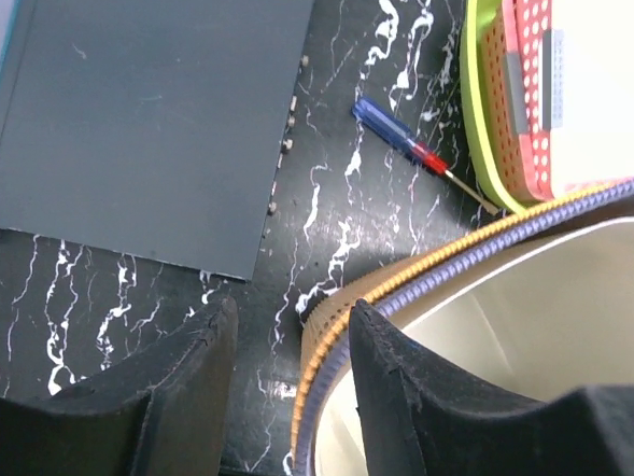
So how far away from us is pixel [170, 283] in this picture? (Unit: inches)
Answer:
19.2 inches
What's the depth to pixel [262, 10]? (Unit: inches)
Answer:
18.5 inches
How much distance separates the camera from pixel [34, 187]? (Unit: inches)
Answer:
17.3 inches
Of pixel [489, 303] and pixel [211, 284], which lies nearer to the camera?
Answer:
Pixel [489, 303]
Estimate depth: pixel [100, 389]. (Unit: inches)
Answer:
2.9 inches
